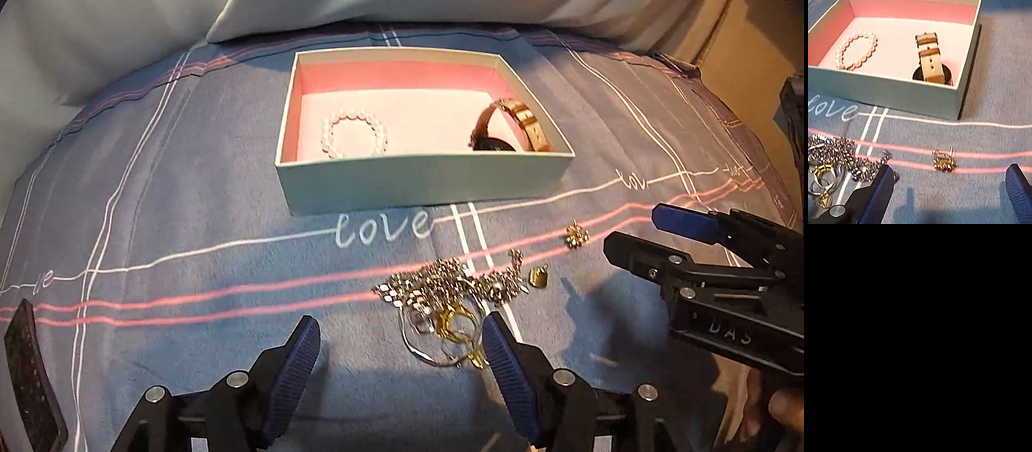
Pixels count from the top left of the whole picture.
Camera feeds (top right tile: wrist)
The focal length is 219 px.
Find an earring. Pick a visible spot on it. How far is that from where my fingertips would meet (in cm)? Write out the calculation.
Where the fingertips would meet: at (950, 170), depth ≈ 12.9 cm
Earring: at (944, 160), depth ≈ 17.8 cm
Forward = object depth − fingertip depth = 17.8 − 12.9 = 4.9 cm
Right of the fingertips ≈ -0.5 cm
Down from the fingertips ≈ 0.5 cm
Straight-line distance = √(forward² + right² + down²) = √(4.9² + (-0.5)² + 0.5²) = 5.0 cm
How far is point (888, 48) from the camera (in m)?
0.260
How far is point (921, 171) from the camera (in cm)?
17.4
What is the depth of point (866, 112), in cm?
21.2
